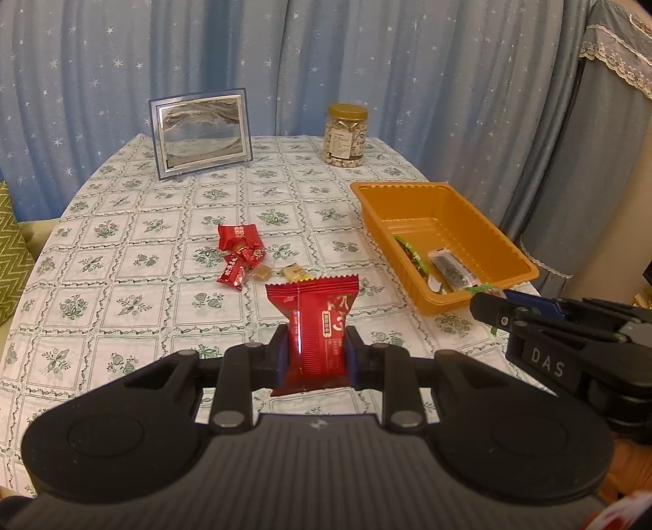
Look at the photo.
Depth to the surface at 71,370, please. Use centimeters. 24.5
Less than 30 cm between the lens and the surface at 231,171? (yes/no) No
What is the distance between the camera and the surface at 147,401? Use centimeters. 6.0
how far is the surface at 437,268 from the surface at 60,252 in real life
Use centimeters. 62.7
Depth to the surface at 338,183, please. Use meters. 0.628
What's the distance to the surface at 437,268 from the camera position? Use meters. 0.450
